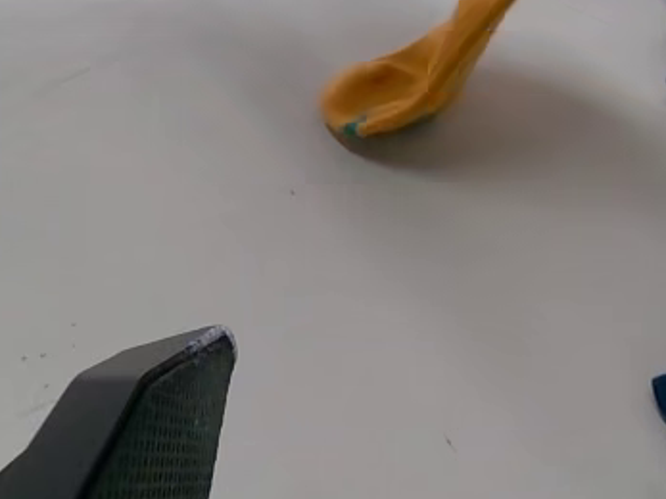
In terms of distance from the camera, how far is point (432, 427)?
172mm

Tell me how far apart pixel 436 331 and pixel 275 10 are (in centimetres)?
18.2

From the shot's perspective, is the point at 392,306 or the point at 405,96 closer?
the point at 392,306

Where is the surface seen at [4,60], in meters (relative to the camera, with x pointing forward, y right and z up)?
(0.307, -0.125, 0.072)

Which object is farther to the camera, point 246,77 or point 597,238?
point 246,77

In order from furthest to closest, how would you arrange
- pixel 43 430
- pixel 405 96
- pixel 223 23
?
pixel 223 23
pixel 405 96
pixel 43 430

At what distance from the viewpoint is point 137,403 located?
75 millimetres

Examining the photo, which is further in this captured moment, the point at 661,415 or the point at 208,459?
the point at 661,415

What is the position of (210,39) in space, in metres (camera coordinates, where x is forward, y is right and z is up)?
(0.306, -0.048, 0.082)

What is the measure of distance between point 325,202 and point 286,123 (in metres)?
0.044

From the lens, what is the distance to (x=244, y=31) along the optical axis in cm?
30.9

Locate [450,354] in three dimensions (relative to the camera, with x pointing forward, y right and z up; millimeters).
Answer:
(186, 29, -27)

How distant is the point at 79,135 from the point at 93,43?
0.063 m

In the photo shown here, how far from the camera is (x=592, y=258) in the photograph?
0.683 feet

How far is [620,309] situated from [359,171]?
0.091 meters

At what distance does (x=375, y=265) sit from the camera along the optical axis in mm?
209

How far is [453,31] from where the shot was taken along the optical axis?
222 mm

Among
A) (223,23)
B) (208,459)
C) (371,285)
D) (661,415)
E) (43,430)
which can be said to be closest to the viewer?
(43,430)

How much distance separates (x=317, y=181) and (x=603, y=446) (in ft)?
0.386

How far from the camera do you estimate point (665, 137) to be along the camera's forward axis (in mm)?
250

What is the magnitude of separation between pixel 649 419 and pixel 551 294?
0.043 metres

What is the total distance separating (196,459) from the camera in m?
0.091

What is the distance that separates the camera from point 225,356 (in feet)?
0.336
